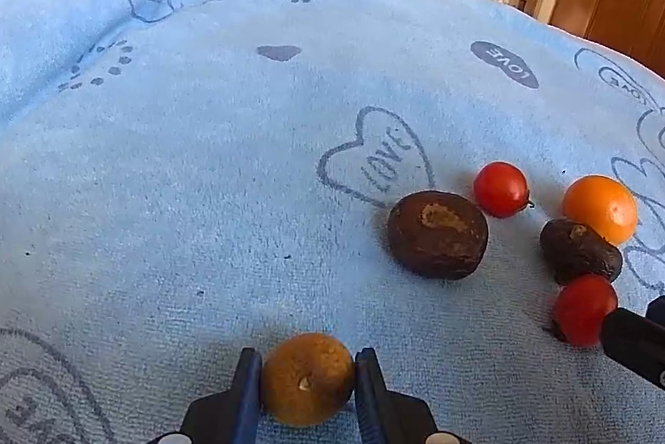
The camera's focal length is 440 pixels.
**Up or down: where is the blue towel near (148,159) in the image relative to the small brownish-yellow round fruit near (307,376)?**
Up.

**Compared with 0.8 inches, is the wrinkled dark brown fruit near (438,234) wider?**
Yes.

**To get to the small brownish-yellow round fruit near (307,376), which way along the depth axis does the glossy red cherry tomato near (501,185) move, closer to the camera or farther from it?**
Closer.

